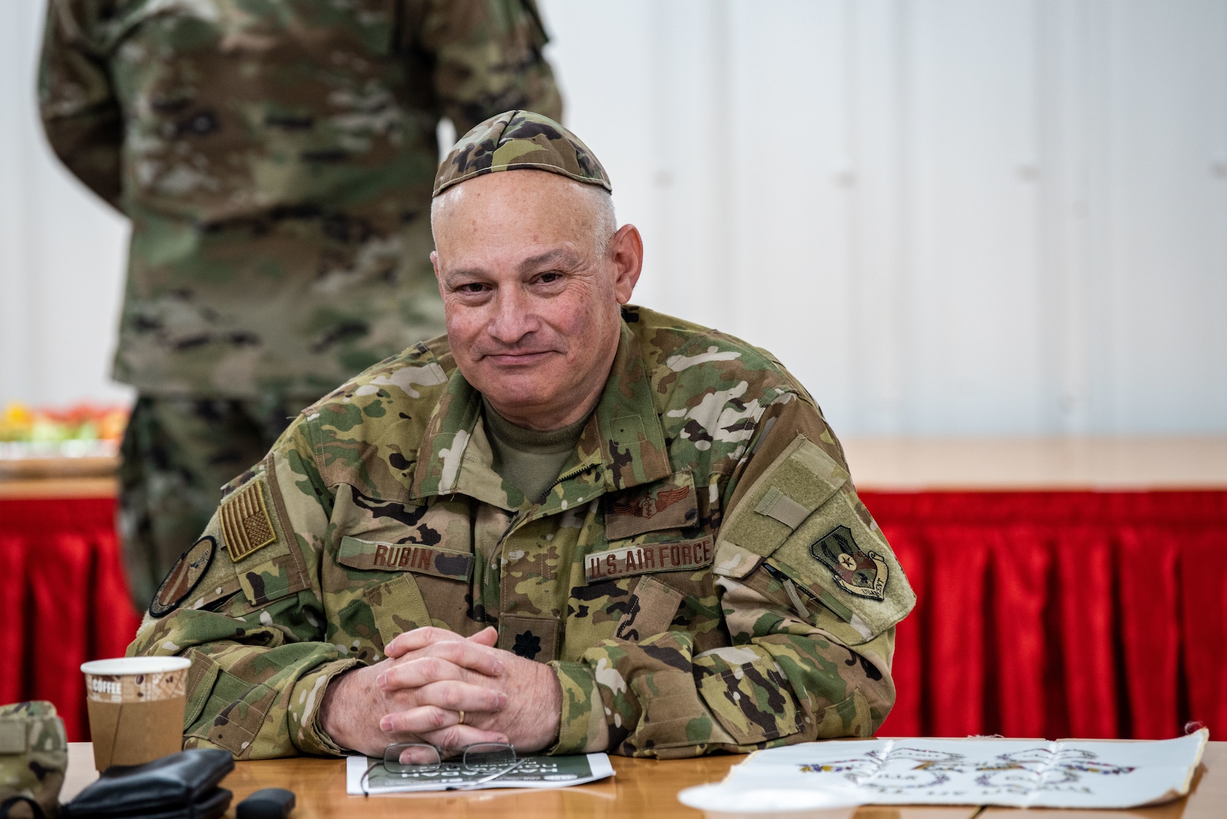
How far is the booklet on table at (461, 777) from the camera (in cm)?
364.2
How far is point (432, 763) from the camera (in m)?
3.692
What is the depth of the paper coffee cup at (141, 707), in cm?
355.4
